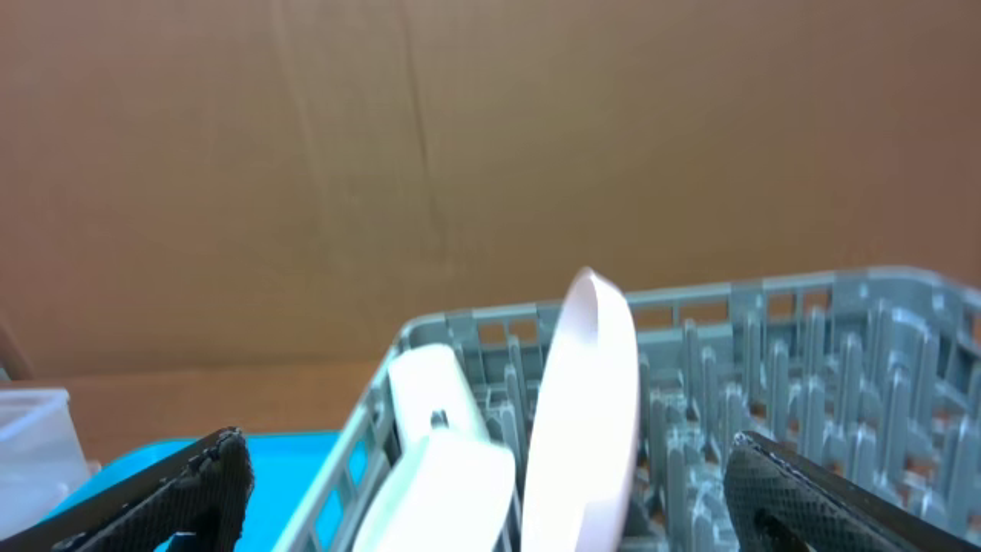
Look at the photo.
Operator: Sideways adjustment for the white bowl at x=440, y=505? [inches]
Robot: left 0.9 inches
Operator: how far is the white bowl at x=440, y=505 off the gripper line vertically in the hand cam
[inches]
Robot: down 5.6 inches
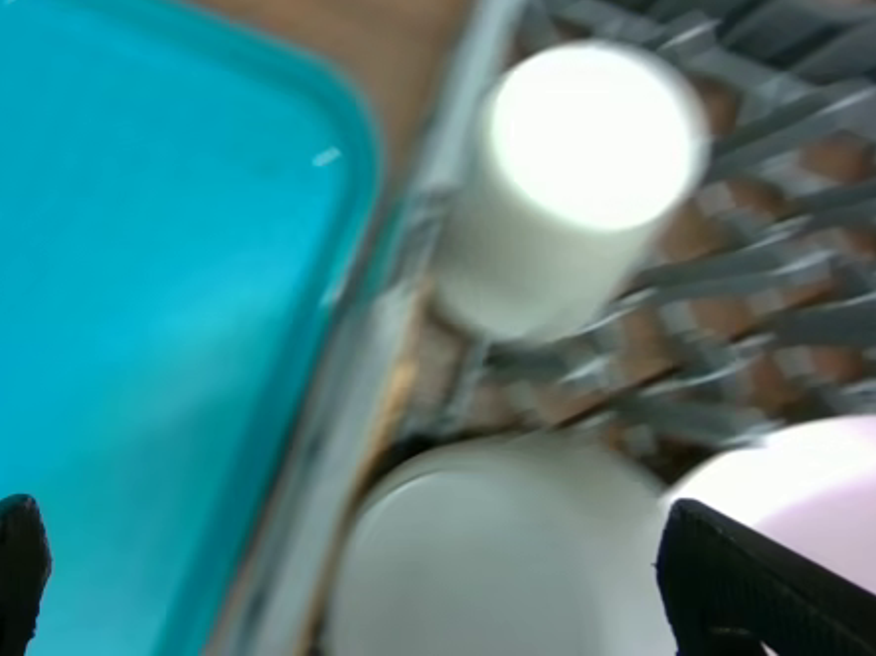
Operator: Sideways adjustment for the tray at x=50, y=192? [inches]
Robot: left 4.9 inches
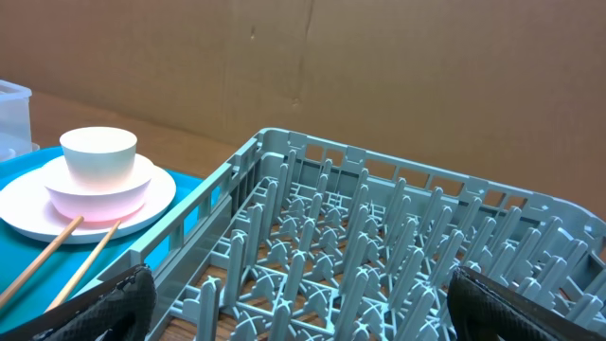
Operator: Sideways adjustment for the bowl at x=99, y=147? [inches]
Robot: left 8.9 inches
